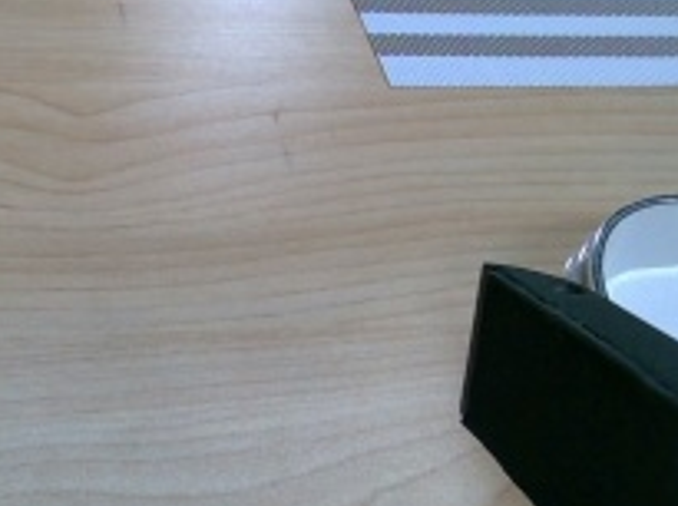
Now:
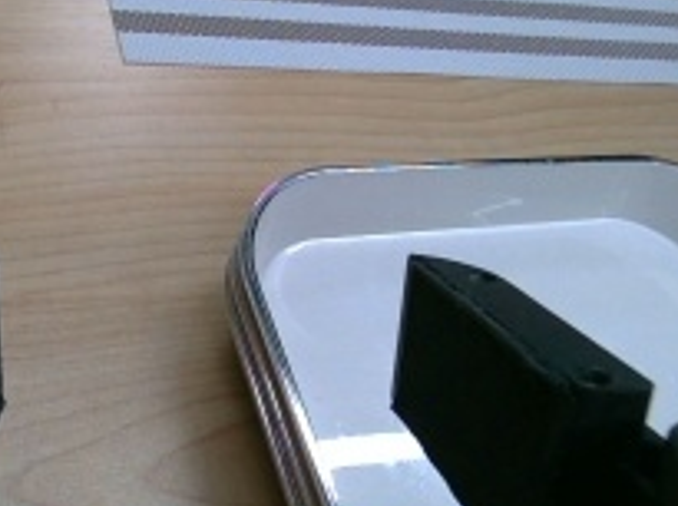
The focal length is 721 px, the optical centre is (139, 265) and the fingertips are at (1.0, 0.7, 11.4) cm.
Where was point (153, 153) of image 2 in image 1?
[437, 180]
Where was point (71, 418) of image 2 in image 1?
[407, 447]
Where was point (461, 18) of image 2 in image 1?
out of view
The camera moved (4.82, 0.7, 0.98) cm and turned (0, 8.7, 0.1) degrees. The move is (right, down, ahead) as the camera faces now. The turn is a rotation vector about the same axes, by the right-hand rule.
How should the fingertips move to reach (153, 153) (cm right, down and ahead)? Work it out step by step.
Match in image 1: (437, 180)
Lens distortion: small
Without the rotation = (437, 180) rotated by (0, -8.7, -0.1) degrees = (315, 184)
Parallax in x = 315 - 153 = 162 px
Pixels from centre = 315 - 139 = 176 px
Depth = (focal length * move right - pixels from centre * move ahead) / parallax = (721 * 4.82 - 176 * 0.98) / 162 = (3475.22 - 172.48) / 162 = 3302.74 / 162 = 20.4 cm
Right of the camera = (x - centre x) * depth / focal length = (153 - 139) * 20.4 / 721 = 0.4 cm
Down from the camera = (y - centre y) * depth / focal length = (153 - 265) * 20.4 / 721 = -3.2 cm
From the fingertips = (right, down, depth) - fingertips = (0.4, -3.2, 20.4) - (1.0, 0.7, 11.4) = (-0.6, -3.9, 9.0) cm
Is that point where the fingertips would close? no
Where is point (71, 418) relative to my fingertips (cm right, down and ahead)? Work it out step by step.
Match in image 1: (407, 447)
Lens distortion: small
Without the rotation = (407, 447) rotated by (0, -8.7, -0.1) degrees = (288, 439)
Parallax in x = 288 - 71 = 217 px
Pixels from centre = 288 - 139 = 149 px
Depth = (focal length * move right - pixels from centre * move ahead) / parallax = (721 * 4.82 - 149 * 0.98) / 217 = (3475.22 - 146.02) / 217 = 3329.2 / 217 = 15.3 cm
Right of the camera = (x - centre x) * depth / focal length = (71 - 139) * 15.3 / 721 = -1.4 cm
Down from the camera = (y - centre y) * depth / focal length = (418 - 265) * 15.3 / 721 = 3.2 cm
From the fingertips = (right, down, depth) - fingertips = (-1.4, 3.2, 15.3) - (1.0, 0.7, 11.4) = (-2.4, 2.5, 3.9) cm
Is that point where the fingertips would close? no
